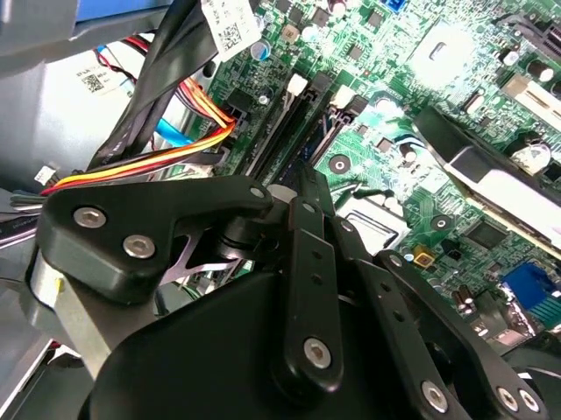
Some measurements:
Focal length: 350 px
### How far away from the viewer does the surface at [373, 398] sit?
6.7 cm

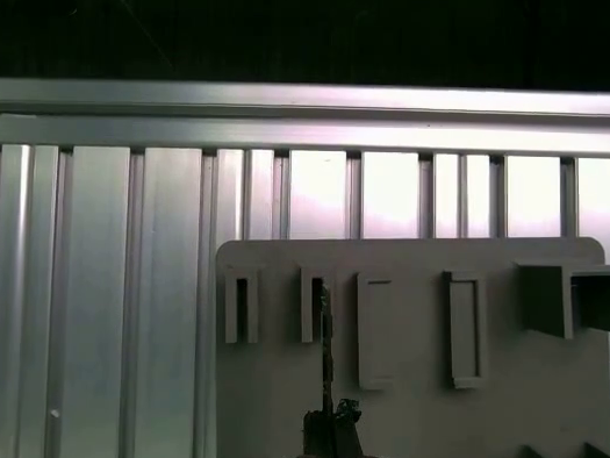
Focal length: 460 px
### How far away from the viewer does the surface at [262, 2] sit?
108.2 cm

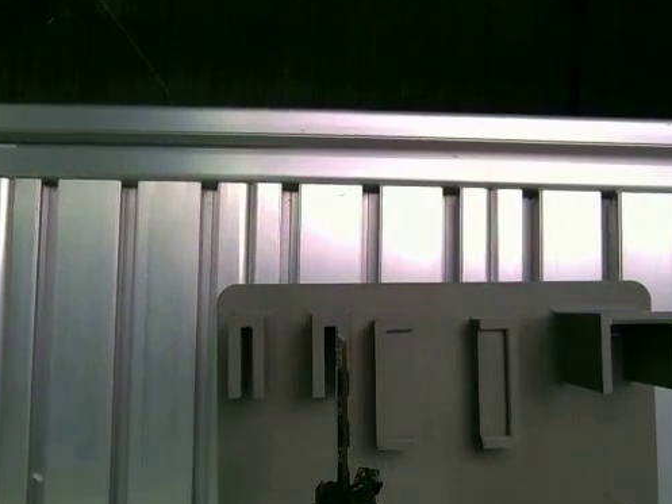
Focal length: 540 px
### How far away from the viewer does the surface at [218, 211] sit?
26.1 cm

